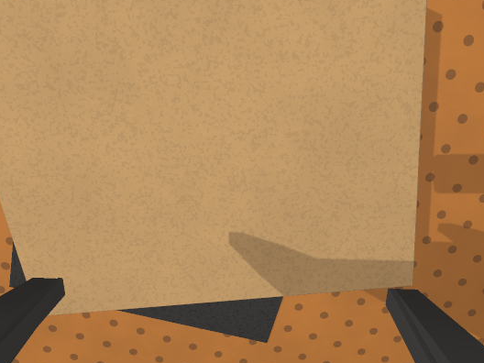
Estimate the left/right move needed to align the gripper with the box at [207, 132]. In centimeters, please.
Something like 1.9 cm to the left.
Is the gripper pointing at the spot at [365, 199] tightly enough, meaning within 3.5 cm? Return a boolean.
false
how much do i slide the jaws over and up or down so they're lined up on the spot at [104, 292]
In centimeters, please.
That's 8.8 cm to the left and 6.8 cm down.
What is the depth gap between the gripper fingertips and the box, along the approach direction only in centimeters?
9.6 cm in the pointing direction.
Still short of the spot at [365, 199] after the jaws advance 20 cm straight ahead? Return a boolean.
false
